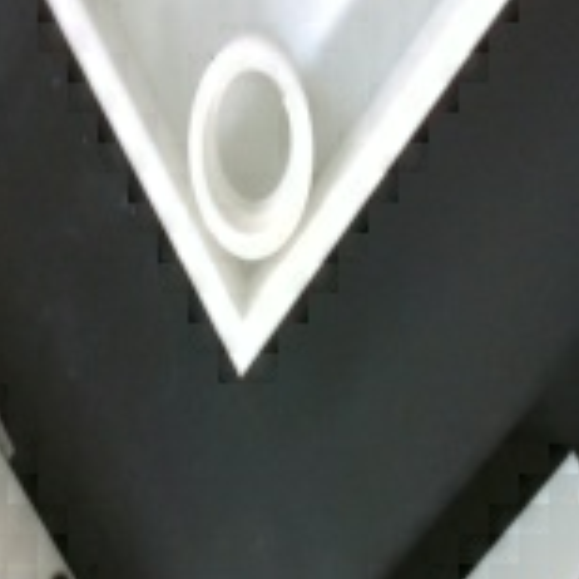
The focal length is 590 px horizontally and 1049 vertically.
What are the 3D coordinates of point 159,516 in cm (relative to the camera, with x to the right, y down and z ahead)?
(-4.4, 4.4, 20.1)

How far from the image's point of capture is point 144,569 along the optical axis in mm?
204

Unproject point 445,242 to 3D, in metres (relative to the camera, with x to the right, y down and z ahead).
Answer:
(0.050, -0.008, 0.191)

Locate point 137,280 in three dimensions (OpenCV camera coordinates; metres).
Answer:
(-0.048, -0.002, 0.188)

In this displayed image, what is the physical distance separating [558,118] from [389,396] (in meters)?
0.07

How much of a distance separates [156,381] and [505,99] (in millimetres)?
121

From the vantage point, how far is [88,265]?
7.35 inches

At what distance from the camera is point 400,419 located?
0.20 meters

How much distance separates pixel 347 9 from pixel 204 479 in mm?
97

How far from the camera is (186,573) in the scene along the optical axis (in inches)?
8.07

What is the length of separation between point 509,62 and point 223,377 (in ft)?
0.34

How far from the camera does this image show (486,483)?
0.672ft

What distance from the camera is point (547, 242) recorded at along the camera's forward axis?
0.19 metres

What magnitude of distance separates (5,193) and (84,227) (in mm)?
24

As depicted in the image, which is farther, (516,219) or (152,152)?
(516,219)

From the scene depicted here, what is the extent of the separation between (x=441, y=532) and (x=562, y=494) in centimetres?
3.9

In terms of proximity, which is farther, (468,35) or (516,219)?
(516,219)

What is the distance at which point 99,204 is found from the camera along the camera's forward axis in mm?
184

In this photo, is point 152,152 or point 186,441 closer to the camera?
point 152,152

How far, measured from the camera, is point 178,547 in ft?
0.67

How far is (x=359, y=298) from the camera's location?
0.632 feet
